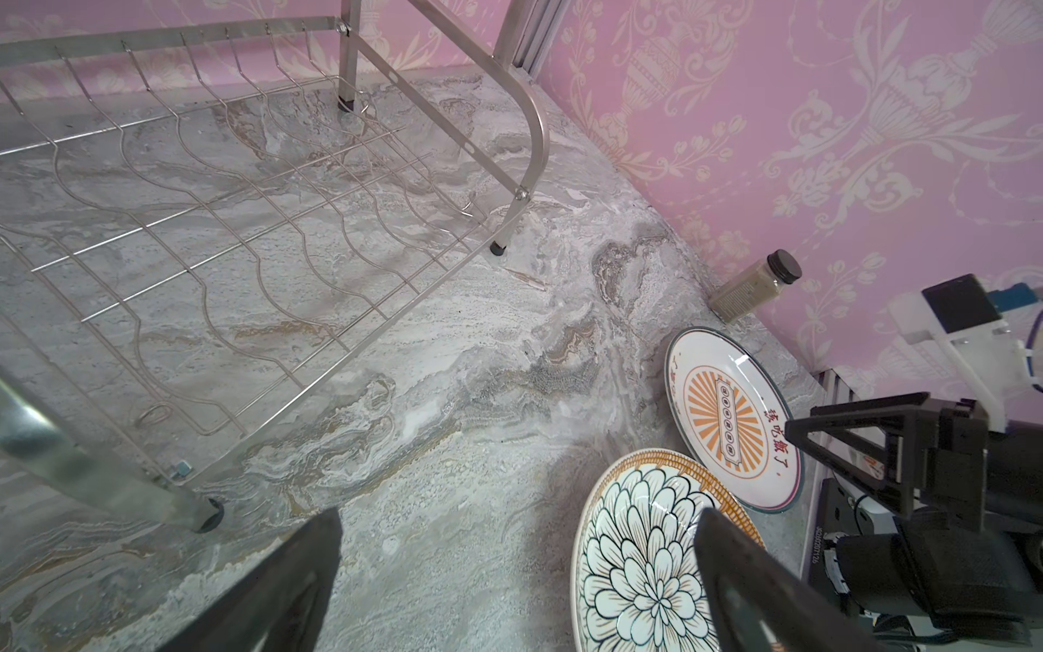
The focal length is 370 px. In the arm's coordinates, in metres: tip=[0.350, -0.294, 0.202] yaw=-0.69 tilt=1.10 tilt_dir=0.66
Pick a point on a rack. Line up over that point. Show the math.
Rack: pixel (222, 236)
Where the gripper would land: (394, 563)
Gap right in the image ≈ -0.169 m
Gap up in the image ≈ 0.204 m
Image right, in the arm's axes = (cos(yaw), sin(yaw)) = (cos(-0.69), sin(-0.69)) = (0.771, -0.637)
Image up, in the arm's axes = (-sin(yaw), cos(yaw)) = (0.637, 0.771)
Move = gap right × image right + gap up × image up = -0.169 × (0.771, -0.637) + 0.204 × (0.637, 0.771) = (0.000, 0.265) m
Goal = tip + move = (0.350, -0.294) + (0.000, 0.265) = (0.350, -0.029) m
Length of the move = √(0.000² + 0.265²) = 0.265 m
Lined up before the move (within 0.02 m)? 0.265 ≥ 0.02, so no
